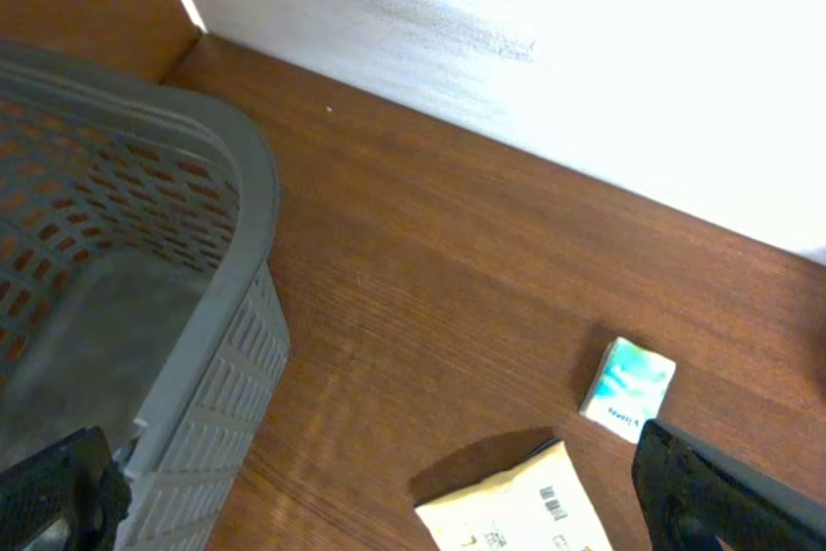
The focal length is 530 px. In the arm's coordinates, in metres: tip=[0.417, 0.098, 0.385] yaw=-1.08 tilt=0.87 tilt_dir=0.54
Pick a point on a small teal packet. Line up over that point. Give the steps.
Small teal packet: at (635, 371)
Where the gripper would land: (403, 487)
Gap right in the image ≈ 0.202 m
Gap up in the image ≈ 0.092 m
Image right, in the arm's axes = (cos(yaw), sin(yaw)) = (cos(-1.08), sin(-1.08)) = (0.471, -0.882)
Image up, in the arm's axes = (-sin(yaw), cos(yaw)) = (0.882, 0.471)
Move = gap right · image right + gap up · image up = 0.202 · (0.471, -0.882) + 0.092 · (0.882, 0.471) = (0.176, -0.135) m
Target = tip + move = (0.417, 0.098) + (0.176, -0.135) = (0.593, -0.037) m
Distance to move = √(0.176² + (-0.135)²) = 0.222 m
Lined up already (within 0.02 m)? 0.222 ≥ 0.02, so no
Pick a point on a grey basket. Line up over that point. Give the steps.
Grey basket: at (66, 185)
Where the gripper would land: (403, 487)
Gap right in the image ≈ -0.270 m
Gap up in the image ≈ 0.223 m
Image right, in the arm's axes = (cos(yaw), sin(yaw)) = (cos(-1.08), sin(-1.08)) = (0.471, -0.882)
Image up, in the arm's axes = (-sin(yaw), cos(yaw)) = (0.882, 0.471)
Move = gap right · image right + gap up · image up = -0.270 · (0.471, -0.882) + 0.223 · (0.882, 0.471) = (0.070, 0.343) m
Target = tip + move = (0.417, 0.098) + (0.070, 0.343) = (0.487, 0.441) m
Distance to move = √(0.070² + 0.343²) = 0.350 m
Lined up already (within 0.02 m)? 0.350 ≥ 0.02, so no
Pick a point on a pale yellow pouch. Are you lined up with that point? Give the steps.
Pale yellow pouch: at (519, 517)
Where the gripper would land: (403, 487)
Gap right in the image ≈ 0.092 m
Gap up in the image ≈ -0.023 m
Image right, in the arm's axes = (cos(yaw), sin(yaw)) = (cos(-1.08), sin(-1.08)) = (0.471, -0.882)
Image up, in the arm's axes = (-sin(yaw), cos(yaw)) = (0.882, 0.471)
Move = gap right · image right + gap up · image up = 0.092 · (0.471, -0.882) + (-0.023) · (0.882, 0.471) = (0.023, -0.092) m
Target = tip + move = (0.417, 0.098) + (0.023, -0.092) = (0.440, 0.006) m
Distance to move = √(0.023² + (-0.092)²) = 0.095 m
Lined up (within 0.02 m)? 0.095 ≥ 0.02, so no
